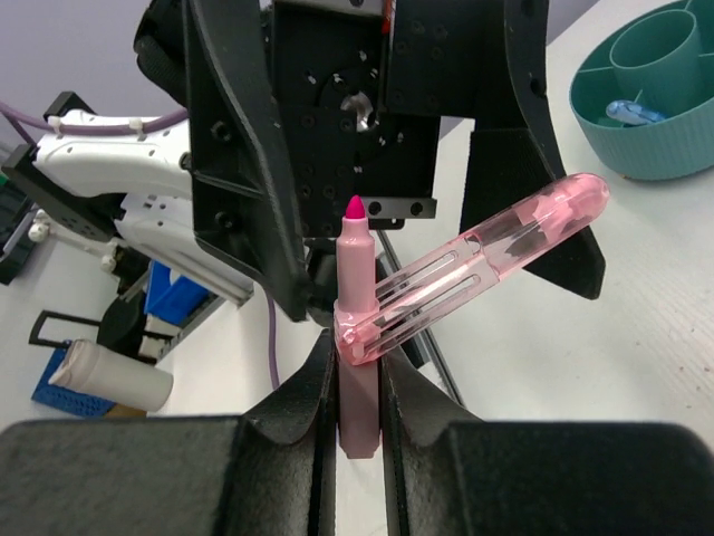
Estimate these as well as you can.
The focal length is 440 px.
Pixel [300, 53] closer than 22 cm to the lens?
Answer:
yes
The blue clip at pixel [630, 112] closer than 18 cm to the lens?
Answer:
no
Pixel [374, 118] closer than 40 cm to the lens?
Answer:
yes
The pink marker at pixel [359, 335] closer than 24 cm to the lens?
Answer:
yes
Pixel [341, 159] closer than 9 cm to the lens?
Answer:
no
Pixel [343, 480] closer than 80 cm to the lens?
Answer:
yes
